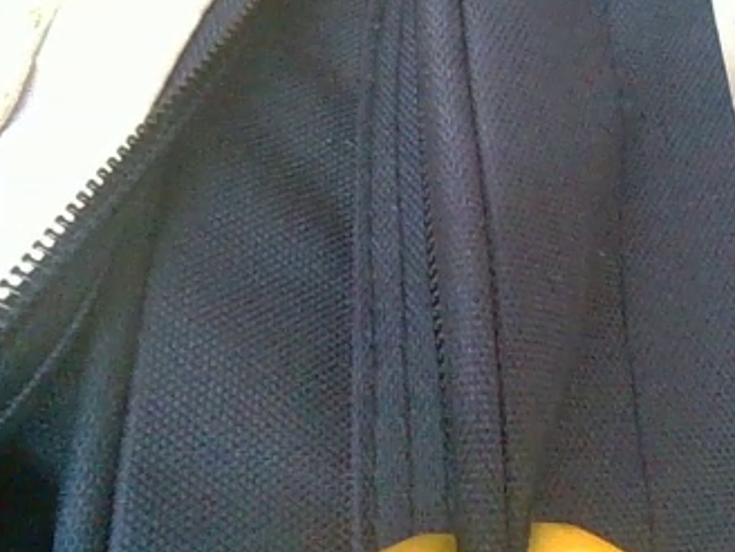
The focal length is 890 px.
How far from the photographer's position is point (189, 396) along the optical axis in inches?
4.56

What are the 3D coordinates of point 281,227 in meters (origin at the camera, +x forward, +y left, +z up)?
(0.125, 0.012, 0.007)

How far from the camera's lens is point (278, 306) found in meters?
0.12

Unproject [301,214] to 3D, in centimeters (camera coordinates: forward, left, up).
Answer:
(12.6, 0.9, 0.9)

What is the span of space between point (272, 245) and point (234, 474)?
1.23 inches

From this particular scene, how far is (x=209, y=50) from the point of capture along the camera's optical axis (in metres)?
0.12

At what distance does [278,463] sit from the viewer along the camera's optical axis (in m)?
0.11

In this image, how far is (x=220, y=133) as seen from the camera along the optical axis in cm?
13.0

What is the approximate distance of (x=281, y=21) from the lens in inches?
5.32

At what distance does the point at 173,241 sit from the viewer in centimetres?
12.4

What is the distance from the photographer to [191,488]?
0.11 metres

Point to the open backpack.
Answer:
(650, 274)
